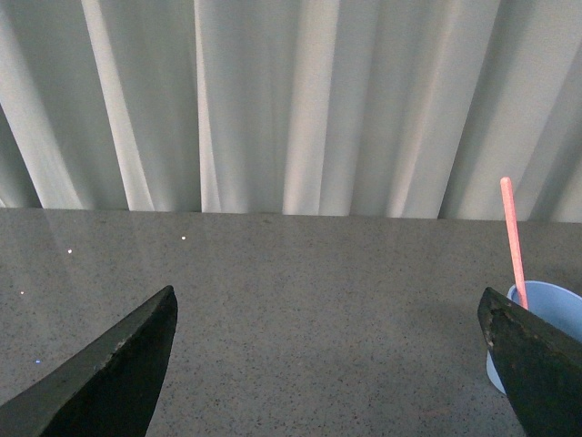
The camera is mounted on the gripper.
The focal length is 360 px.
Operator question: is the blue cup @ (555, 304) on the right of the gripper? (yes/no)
Yes
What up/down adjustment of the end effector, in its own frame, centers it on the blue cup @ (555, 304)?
Down: 17.6 centimeters.
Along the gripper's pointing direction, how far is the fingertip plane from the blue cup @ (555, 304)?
Approximately 18.9 centimeters.
